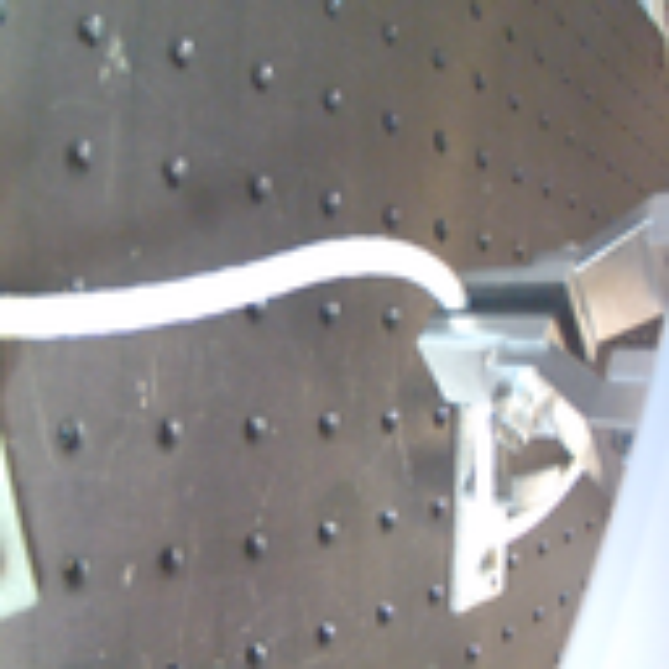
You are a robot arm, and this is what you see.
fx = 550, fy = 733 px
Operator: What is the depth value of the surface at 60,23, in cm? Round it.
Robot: About 11 centimetres.
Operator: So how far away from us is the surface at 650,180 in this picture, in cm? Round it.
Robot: About 32 centimetres.
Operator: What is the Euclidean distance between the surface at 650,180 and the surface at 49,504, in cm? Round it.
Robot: About 37 centimetres.
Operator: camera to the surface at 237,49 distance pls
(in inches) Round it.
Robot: About 6 inches.
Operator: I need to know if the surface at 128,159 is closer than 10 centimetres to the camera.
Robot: No.
